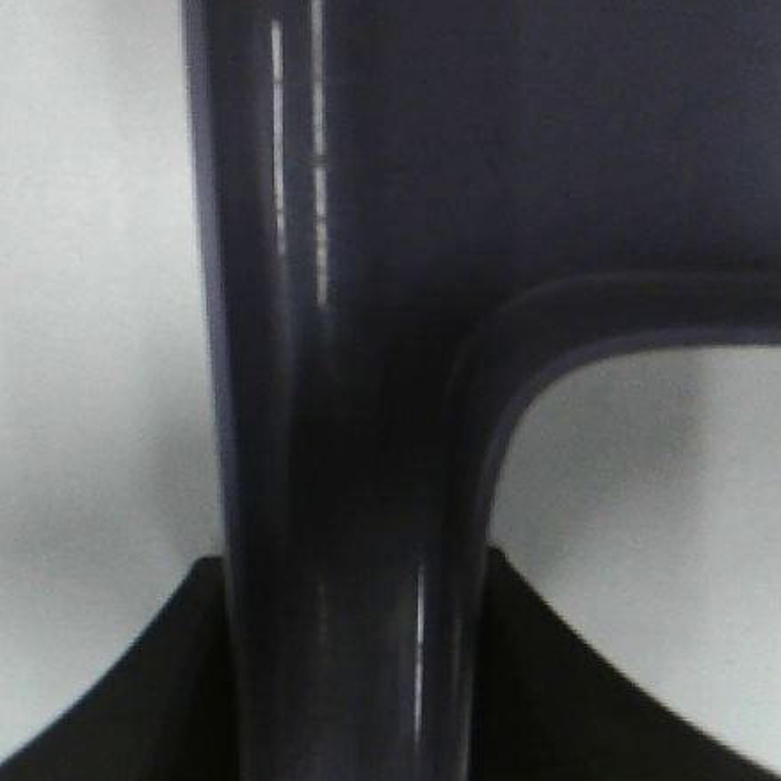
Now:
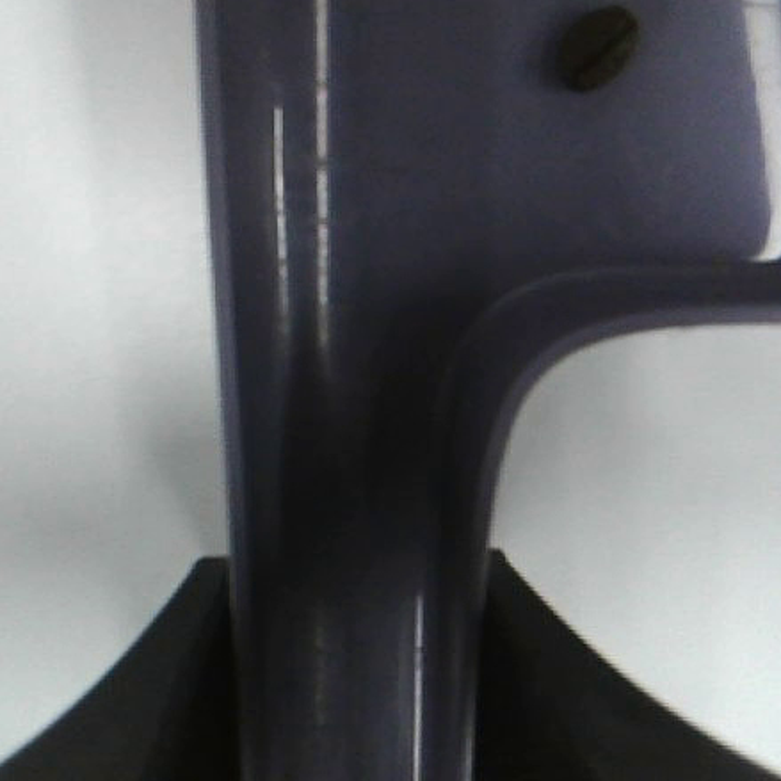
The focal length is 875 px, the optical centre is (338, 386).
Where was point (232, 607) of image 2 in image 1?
on the gripper
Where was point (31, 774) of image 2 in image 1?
on the gripper
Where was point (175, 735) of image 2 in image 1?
on the gripper
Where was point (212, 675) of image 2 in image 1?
on the gripper
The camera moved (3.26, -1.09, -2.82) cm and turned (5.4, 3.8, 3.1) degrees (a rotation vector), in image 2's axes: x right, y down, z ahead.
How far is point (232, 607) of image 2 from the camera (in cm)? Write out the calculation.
Match in image 1: it moves with the camera, so can't triangulate
Depth ≈ 10.9 cm
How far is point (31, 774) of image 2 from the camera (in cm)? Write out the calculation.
Match in image 1: it moves with the camera, so can't triangulate
Depth ≈ 7.1 cm
